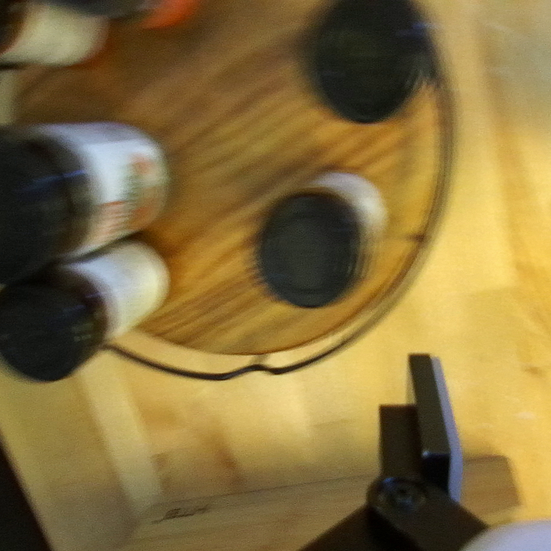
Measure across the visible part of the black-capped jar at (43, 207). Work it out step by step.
Real size ≈ 5.3 cm
Edges: (39, 125), (47, 264)
Apparent size = √((47 − 39)² + (264 − 125)²) = 139 px
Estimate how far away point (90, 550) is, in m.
0.458
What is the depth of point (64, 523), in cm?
45.2
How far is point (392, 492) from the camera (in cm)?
10.6
